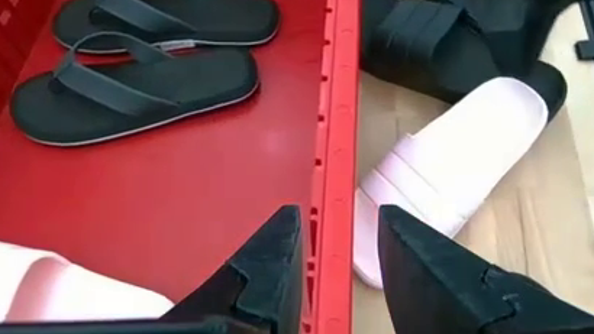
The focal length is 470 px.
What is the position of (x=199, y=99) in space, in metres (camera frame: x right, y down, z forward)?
(-0.107, -0.075, 0.510)

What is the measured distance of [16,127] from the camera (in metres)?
0.534

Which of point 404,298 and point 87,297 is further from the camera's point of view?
point 87,297

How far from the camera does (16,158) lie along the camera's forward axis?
0.515 m

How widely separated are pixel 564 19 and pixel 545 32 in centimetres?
18.6

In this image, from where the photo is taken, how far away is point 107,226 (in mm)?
473

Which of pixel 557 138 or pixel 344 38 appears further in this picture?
pixel 557 138

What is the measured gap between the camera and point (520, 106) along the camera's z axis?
46.1 cm

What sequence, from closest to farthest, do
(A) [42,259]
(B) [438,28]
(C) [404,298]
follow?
(C) [404,298], (A) [42,259], (B) [438,28]

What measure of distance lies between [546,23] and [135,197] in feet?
1.428

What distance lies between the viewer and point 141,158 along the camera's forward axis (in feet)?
1.667

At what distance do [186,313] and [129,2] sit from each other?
0.559 metres

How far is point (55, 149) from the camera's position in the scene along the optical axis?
518 mm

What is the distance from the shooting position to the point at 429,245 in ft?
0.275

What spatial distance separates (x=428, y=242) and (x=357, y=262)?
0.357 metres

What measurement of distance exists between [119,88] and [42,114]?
0.339 feet

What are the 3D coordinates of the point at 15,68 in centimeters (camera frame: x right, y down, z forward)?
(-34.8, -12.2, 56.7)

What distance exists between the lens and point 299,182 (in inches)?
19.06

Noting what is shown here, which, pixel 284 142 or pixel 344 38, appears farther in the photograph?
pixel 284 142

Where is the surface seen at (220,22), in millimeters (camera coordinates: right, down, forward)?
(-94, -178, 565)

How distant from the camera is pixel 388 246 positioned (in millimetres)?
97

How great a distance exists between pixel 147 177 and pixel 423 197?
28.3 cm

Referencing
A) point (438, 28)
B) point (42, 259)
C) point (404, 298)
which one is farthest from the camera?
point (438, 28)
